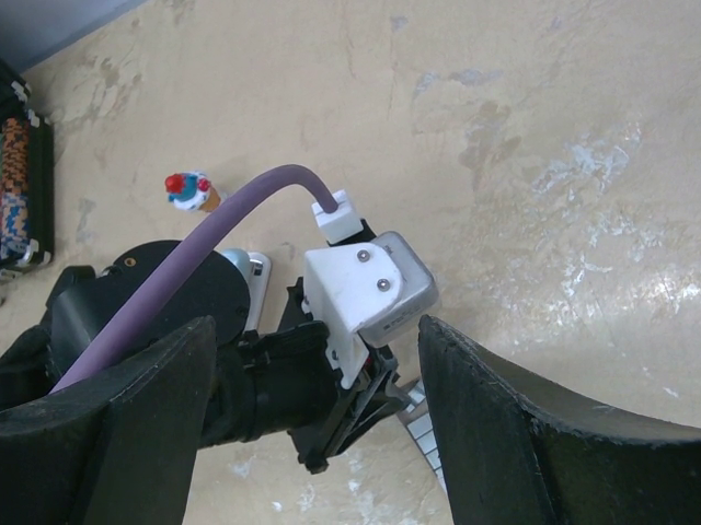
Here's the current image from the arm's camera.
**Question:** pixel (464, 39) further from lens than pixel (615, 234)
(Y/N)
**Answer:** Y

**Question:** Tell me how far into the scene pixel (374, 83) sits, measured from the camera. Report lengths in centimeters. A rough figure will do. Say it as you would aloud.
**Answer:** forty-four centimetres

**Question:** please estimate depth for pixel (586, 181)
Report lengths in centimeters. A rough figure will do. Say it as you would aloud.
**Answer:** thirty-six centimetres

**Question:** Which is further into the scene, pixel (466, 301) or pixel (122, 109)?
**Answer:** pixel (122, 109)

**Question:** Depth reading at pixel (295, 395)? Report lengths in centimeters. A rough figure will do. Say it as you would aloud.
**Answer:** twenty-five centimetres

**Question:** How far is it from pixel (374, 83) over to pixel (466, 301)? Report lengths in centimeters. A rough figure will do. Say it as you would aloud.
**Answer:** twenty-two centimetres

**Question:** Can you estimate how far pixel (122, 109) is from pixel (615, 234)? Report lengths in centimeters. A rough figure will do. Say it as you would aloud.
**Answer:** fifty-four centimetres

